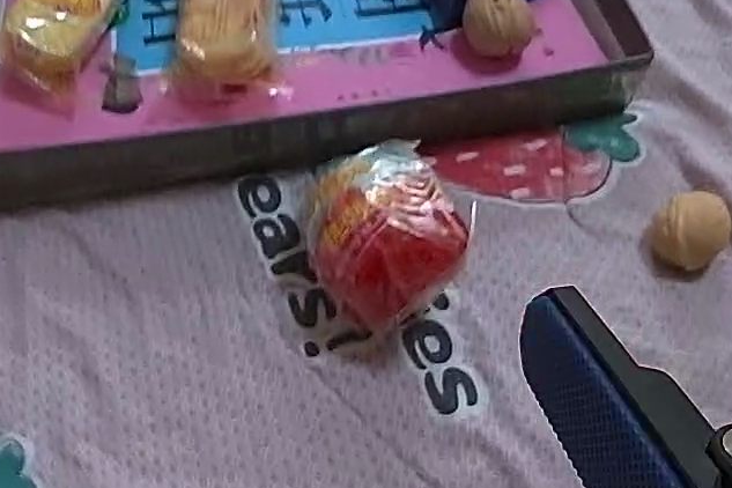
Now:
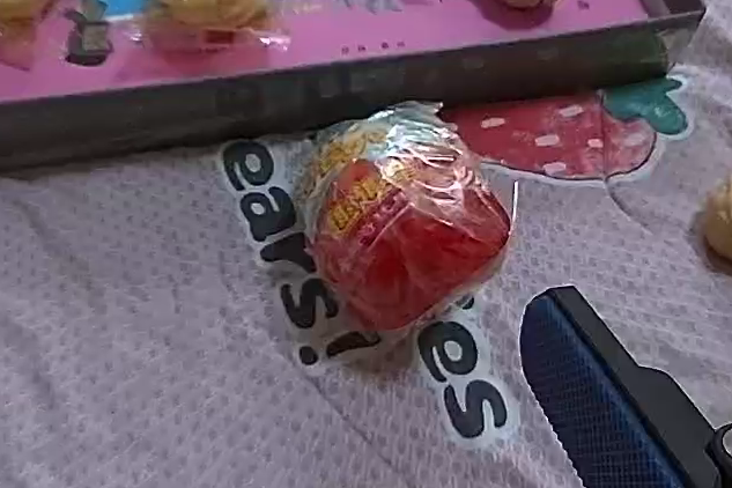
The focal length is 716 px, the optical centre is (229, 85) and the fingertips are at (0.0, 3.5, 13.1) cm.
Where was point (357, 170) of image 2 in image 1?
[348, 196]
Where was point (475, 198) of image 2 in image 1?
[442, 215]
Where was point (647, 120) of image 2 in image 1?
[603, 150]
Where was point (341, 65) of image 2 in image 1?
[337, 110]
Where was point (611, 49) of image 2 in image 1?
[570, 90]
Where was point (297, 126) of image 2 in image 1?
[300, 162]
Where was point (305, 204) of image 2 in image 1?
[307, 225]
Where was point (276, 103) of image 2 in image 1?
[283, 144]
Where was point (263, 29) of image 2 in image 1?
[270, 81]
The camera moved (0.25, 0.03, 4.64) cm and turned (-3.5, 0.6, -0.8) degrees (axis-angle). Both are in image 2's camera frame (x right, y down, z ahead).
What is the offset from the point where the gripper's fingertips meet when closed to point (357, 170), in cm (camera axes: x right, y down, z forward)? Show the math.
Same point in image 1: (348, 196)
Lens distortion: too large to triangulate
Estimated depth: about 17.8 cm
Right of the camera = (x - centre x) * depth / focal length = (357 - 229) * 17.8 / 716 = 3.2 cm
Down from the camera = (y - centre y) * depth / focal length = (170 - 85) * 17.8 / 716 = 2.1 cm
From the fingertips = (right, down, depth) - fingertips = (3.2, 2.1, 17.8) - (0.0, 3.5, 13.1) = (3.2, -1.4, 4.7) cm
Between the fingers? no
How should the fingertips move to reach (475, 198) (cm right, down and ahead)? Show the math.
Same point in image 1: (442, 215)
Lens distortion: small
With the camera's turn undone = (442, 215) rotated by (3.5, -0.6, 0.8) degrees = (430, 173)
Parallax in x = 430 - 475 = -45 px
Pixels from centre = 430 - 229 = 201 px
Depth = (focal length * move right - pixels from centre * move ahead) / parallax = (716 * 0.25 - 201 * 4.64) / (-45) = (179 - 932.64) / (-45) = -753.64 / (-45) = 16.7 cm
Right of the camera: about 6.1 cm
Down from the camera: about 2.8 cm
From the fingertips = (right, down, depth) - fingertips = (6.1, 2.8, 16.7) - (0.0, 3.5, 13.1) = (6.1, -0.7, 3.6) cm
Between the fingers? no
